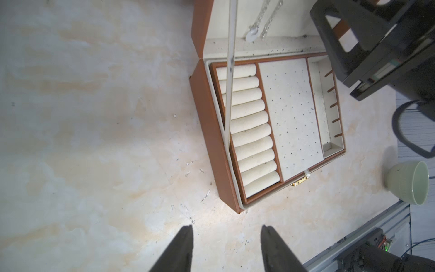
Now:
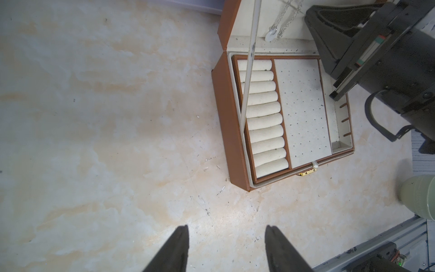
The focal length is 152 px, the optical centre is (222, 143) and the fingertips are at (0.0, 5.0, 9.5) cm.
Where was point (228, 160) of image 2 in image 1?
[212, 163]
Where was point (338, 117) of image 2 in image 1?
[328, 117]
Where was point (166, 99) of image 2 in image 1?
[135, 97]
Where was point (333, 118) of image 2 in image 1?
[324, 118]
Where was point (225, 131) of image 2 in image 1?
[207, 139]
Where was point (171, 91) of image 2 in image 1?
[141, 88]
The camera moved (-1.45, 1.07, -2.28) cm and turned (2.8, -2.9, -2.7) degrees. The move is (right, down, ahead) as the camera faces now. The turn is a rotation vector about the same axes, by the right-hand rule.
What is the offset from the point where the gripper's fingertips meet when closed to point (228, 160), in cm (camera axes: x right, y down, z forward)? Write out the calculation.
Match in image 1: (212, 163)
Lens distortion: small
Corrected for the turn = (212, 163) rotated by (-2.8, 2.9, 2.7) degrees = (219, 170)
Shift in y = 170 - 160 = 10 px
Pixels from centre = 170 - 143 = 27 px
Depth = (focal length · move down - pixels from centre · move ahead) / shift = (152 · 1.07 - 27 · (-2.28)) / 10 = (162.64 - (-61.56)) / 10 = 224.2 / 10 = 22.4 cm
Right of the camera ≈ 1.0 cm
Down from the camera ≈ 2.3 cm
From the fingertips = (right, down, depth) - fingertips = (1.0, 2.3, 22.4) - (0.0, 5.0, 9.5) = (1.0, -2.7, 12.9) cm
Is that point where the fingertips would close? no
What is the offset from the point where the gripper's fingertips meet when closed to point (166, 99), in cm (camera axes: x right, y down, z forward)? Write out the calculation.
Match in image 1: (135, 97)
Lens distortion: small
Corrected for the turn = (135, 97) rotated by (-2.8, 2.9, 2.7) degrees = (148, 102)
Shift in x = 148 - 166 = -18 px
Pixels from centre = 148 - 222 = -74 px
Depth = (focal length · move right - pixels from centre · move ahead) / shift = (152 · (-1.45) - (-74) · (-2.28)) / (-18) = (-220.4 - 168.72) / (-18) = -389.12 / (-18) = 21.6 cm
Right of the camera ≈ -8.0 cm
Down from the camera ≈ -5.8 cm
From the fingertips = (right, down, depth) - fingertips = (-8.0, -5.8, 21.6) - (0.0, 5.0, 9.5) = (-8.0, -10.8, 12.1) cm
Is that point where the fingertips would close? no
